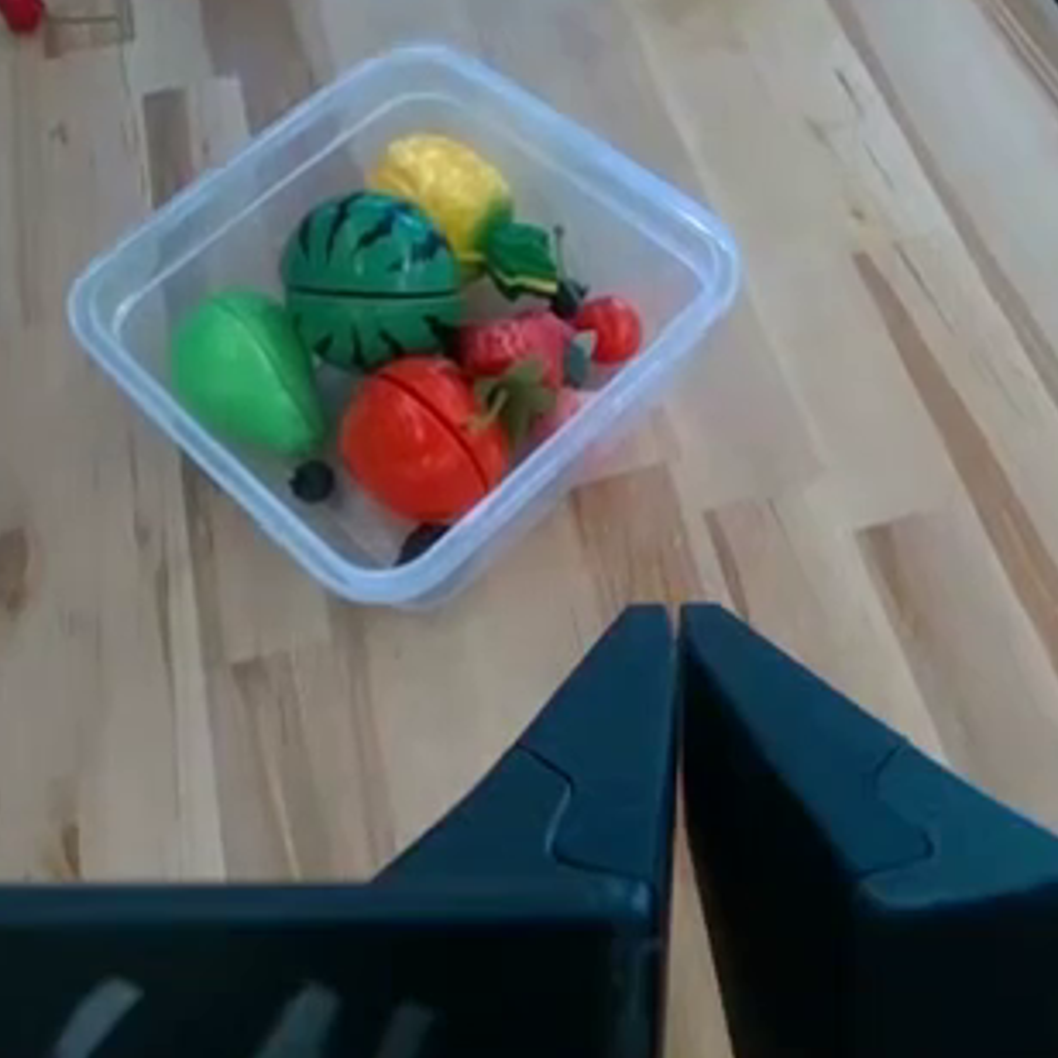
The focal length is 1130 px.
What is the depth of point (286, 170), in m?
0.45
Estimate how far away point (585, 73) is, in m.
0.49
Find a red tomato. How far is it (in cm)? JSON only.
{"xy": [424, 451], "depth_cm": 34.9}
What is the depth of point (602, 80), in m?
0.48
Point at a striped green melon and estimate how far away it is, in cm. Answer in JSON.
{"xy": [369, 266], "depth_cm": 36.5}
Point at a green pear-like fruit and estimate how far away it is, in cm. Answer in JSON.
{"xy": [238, 355], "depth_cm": 37.5}
